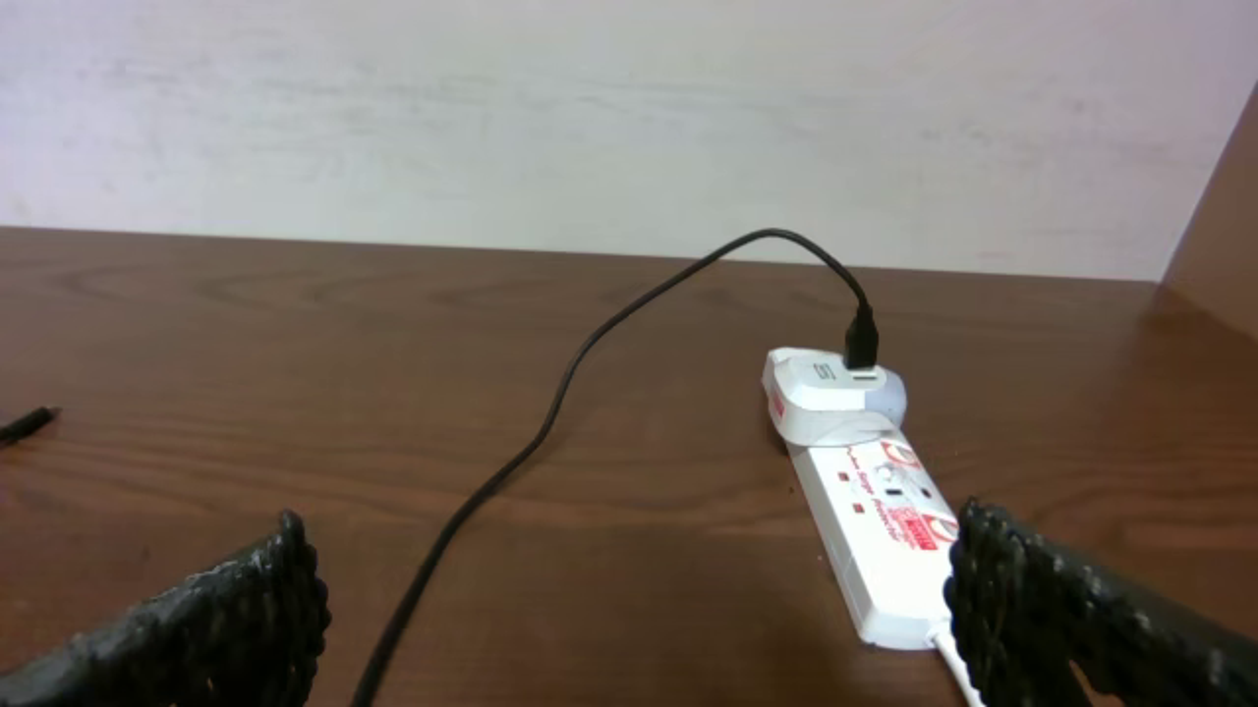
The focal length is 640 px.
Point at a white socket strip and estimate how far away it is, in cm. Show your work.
Position in the image: (879, 519)
Edges: (824, 548), (946, 500)
Span in pixels = sqrt((946 - 824)**2 + (548 - 500)**2) = 131 px
Actual span ~ 6.7 cm
Depth = focal length * actual span / span in pixels = 640 * 6.7 / 131 = 32.7 cm
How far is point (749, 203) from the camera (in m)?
0.596
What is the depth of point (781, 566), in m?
0.304
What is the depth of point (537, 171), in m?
0.580
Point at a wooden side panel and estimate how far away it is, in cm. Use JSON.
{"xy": [1217, 218], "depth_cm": 56.8}
